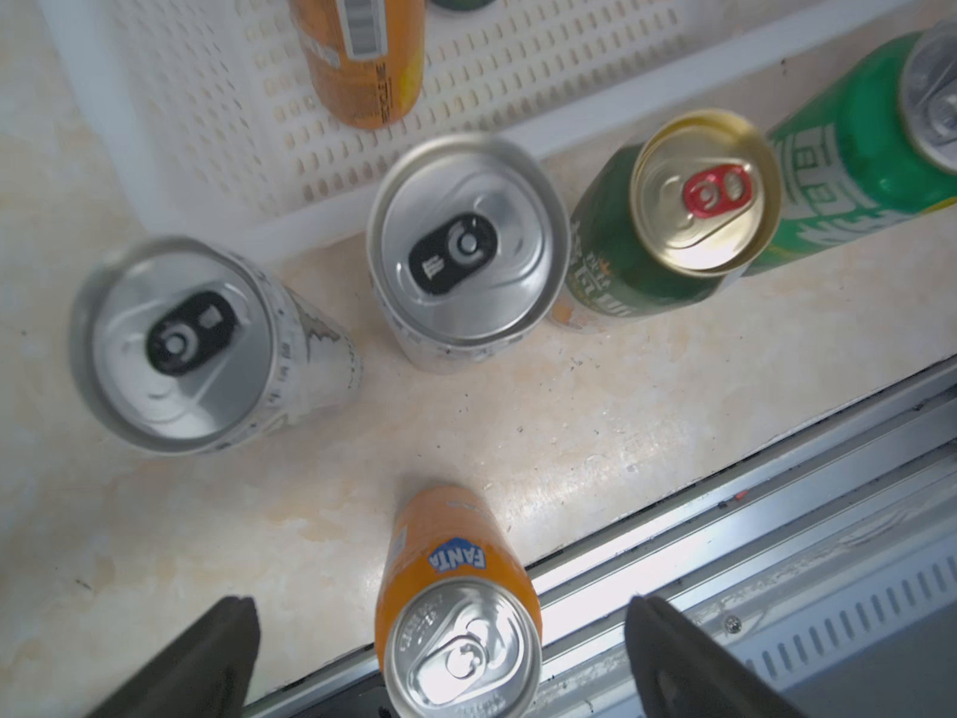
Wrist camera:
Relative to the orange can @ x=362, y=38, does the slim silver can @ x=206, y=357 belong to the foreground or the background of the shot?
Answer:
The foreground.
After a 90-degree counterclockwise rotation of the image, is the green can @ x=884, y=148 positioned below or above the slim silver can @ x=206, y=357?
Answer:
Above.
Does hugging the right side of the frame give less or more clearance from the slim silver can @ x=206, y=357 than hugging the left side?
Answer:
More.
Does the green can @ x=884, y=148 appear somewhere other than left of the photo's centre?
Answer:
Yes.
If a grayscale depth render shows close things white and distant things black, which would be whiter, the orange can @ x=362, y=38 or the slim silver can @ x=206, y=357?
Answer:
The slim silver can.
